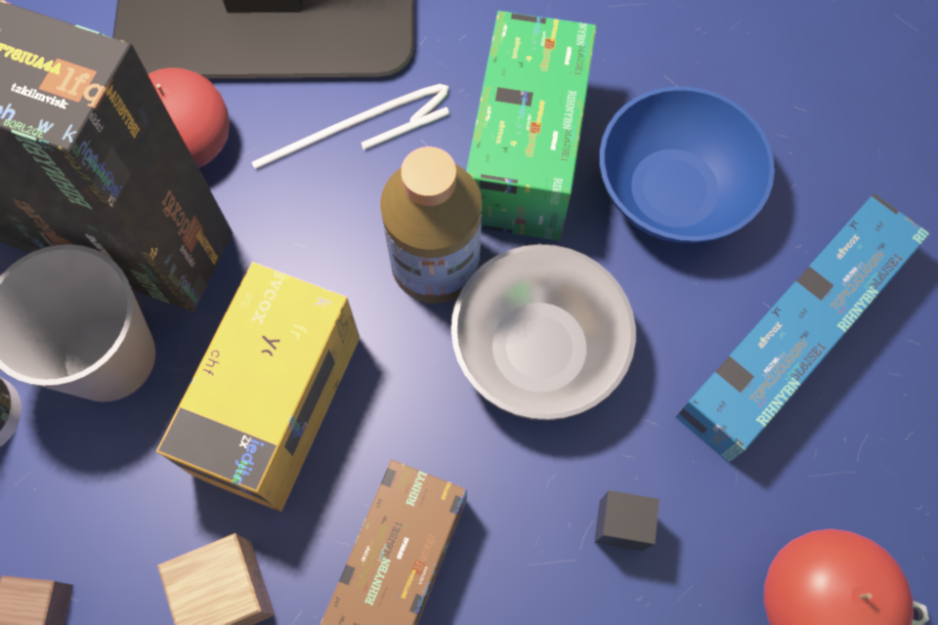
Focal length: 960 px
The segment joining the block at (626, 520) and the box at (801, 328) has a length of 164 millimetres.
The segment joining the point at (220, 125) and the point at (792, 240) has a length of 395 millimetres.
The segment joining the point at (219, 256) and the point at (839, 618) has a length of 437 millimetres.
The segment joining the point at (111, 328) and the point at (552, 179) has a length of 302 millimetres.
Seen from the camera, the box at (801, 328) lies at a depth of 592 millimetres.
Along the camera's viewing axis, the block at (626, 520) is 552 millimetres out.
The estimated depth of the point at (219, 256) from the camera is 645 millimetres.
Looking through the camera, the point at (792, 240) is about 656 millimetres away.
